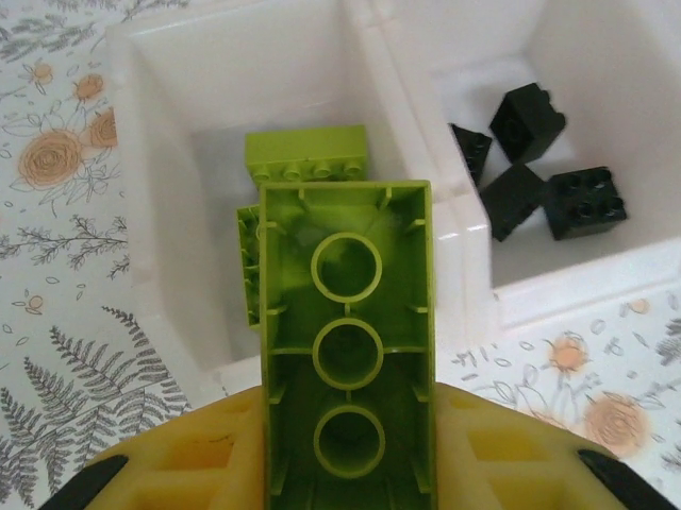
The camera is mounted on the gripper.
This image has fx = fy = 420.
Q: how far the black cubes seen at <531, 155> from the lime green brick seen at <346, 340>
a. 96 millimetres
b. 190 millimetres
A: b
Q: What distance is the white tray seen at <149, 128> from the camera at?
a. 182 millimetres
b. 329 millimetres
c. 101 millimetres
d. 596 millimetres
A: a
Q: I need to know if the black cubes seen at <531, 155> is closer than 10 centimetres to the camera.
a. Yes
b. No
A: b
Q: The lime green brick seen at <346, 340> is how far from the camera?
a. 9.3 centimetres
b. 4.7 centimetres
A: a
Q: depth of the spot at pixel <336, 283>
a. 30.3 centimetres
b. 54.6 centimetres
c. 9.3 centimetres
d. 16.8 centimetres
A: c
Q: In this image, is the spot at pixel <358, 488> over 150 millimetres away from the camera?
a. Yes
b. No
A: b
